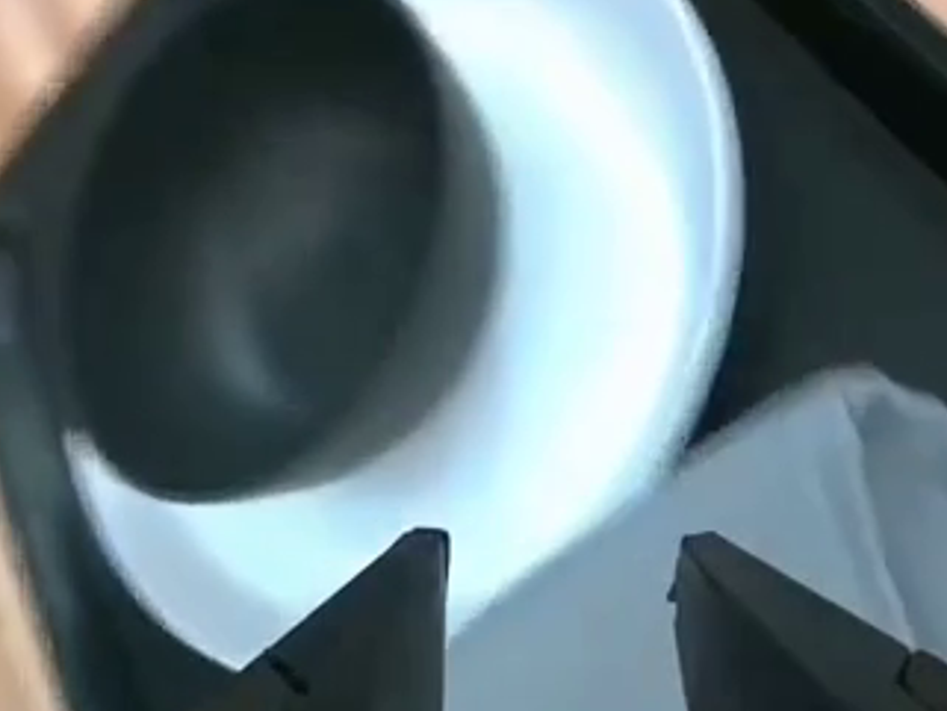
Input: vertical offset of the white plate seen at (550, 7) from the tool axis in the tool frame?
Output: Up 7.2 cm
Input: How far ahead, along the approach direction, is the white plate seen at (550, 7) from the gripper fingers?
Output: About 23.2 cm
